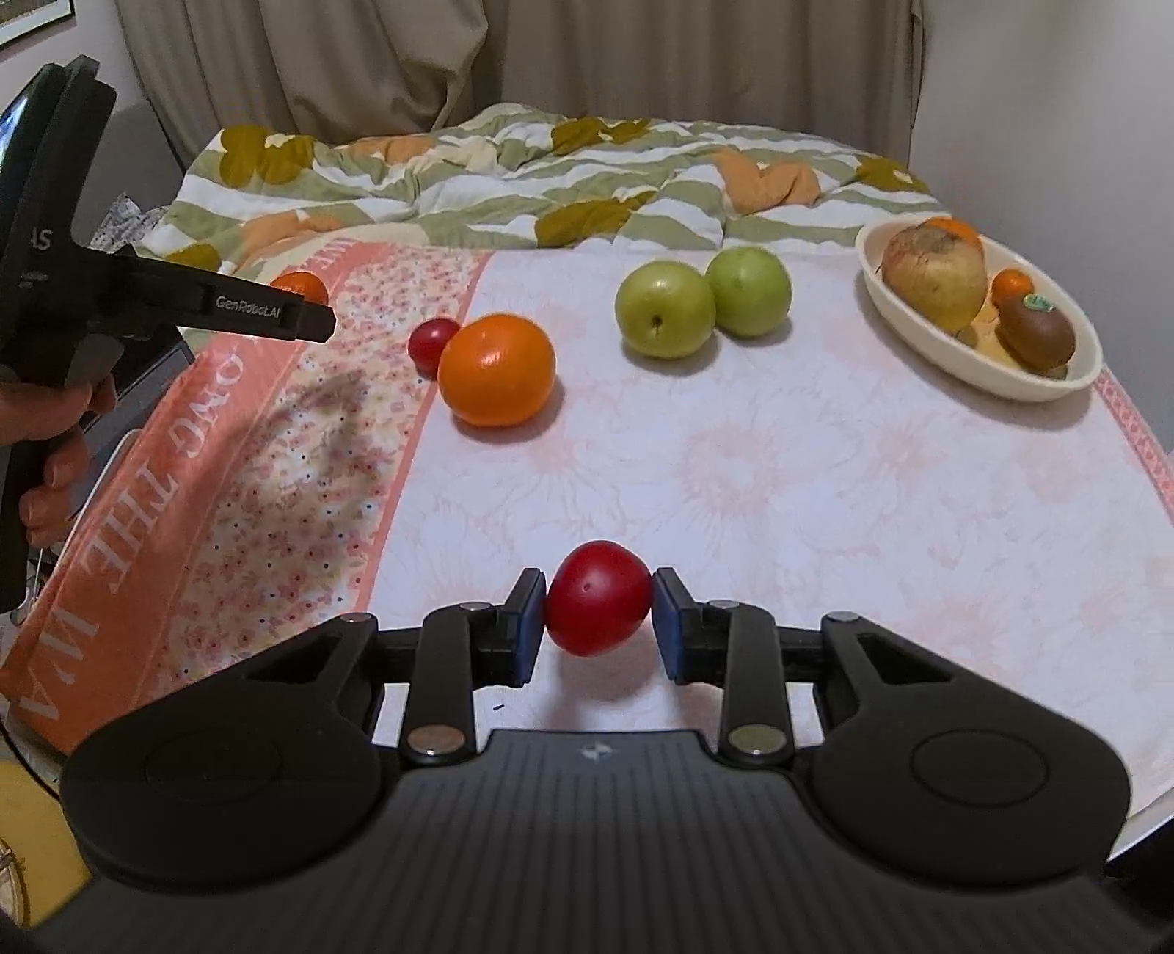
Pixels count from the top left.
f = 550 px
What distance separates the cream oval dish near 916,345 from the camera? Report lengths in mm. 283 millimeters.
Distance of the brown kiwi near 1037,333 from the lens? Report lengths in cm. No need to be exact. It's roughly 26 centimeters from the lens.
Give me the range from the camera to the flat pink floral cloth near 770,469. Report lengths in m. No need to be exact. Around 0.25 meters.
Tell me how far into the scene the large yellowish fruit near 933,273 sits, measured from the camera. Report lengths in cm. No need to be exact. 26 centimeters, roughly.
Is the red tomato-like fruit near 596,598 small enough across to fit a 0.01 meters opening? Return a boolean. False
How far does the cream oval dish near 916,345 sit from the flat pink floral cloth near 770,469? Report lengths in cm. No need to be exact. approx 14 centimeters
